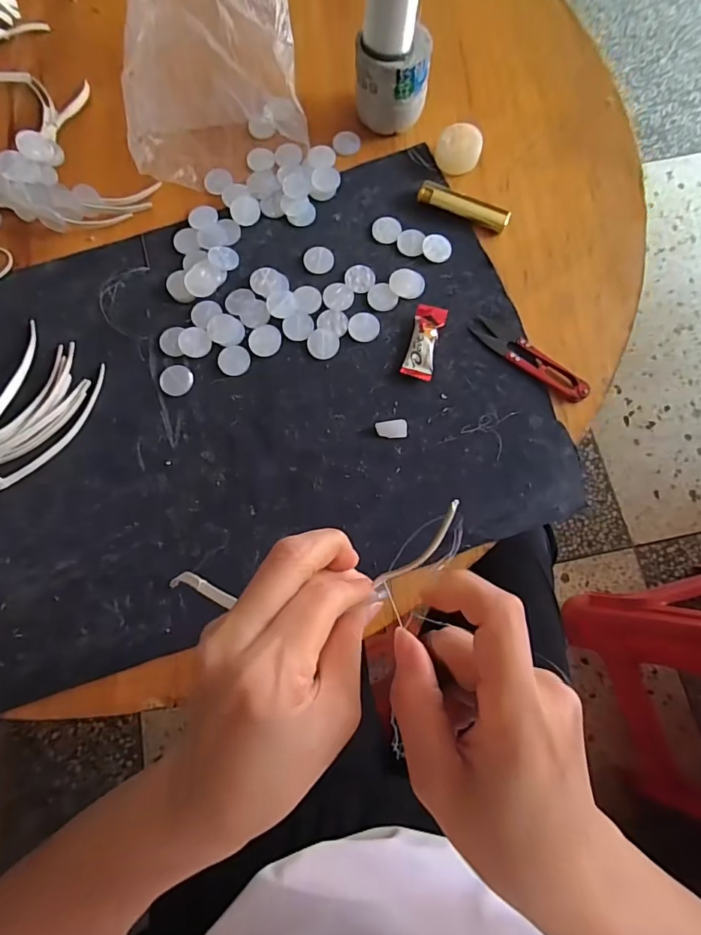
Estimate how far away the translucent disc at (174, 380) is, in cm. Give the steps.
Endpoints: (158, 381), (193, 381)
Actual size ≈ 2.8 cm
Size in the image = 193 - 158 = 35 px
Focal length ≈ 470 px
Distance from the camera = focal length * actual size / size in the image = 470 * 2.8 / 35 = 37.6 cm
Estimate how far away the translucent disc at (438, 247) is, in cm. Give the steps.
Endpoints: (422, 248), (452, 248)
Actual size ≈ 2.6 cm
Size in the image = 452 - 422 = 30 px
Distance from the camera = focal length * actual size / size in the image = 470 * 2.6 / 30 = 40.7 cm
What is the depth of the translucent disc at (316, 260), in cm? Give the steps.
Endpoints: (302, 260), (334, 260)
Actual size ≈ 2.7 cm
Size in the image = 334 - 302 = 32 px
Distance from the camera = focal length * actual size / size in the image = 470 * 2.7 / 32 = 39.7 cm
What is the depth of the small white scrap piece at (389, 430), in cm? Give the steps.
Endpoints: (375, 431), (407, 428)
Actual size ≈ 2.5 cm
Size in the image = sqrt((407 - 375)^2 + (431 - 428)^2) = 32 px
Distance from the camera = focal length * actual size / size in the image = 470 * 2.5 / 32 = 36.7 cm
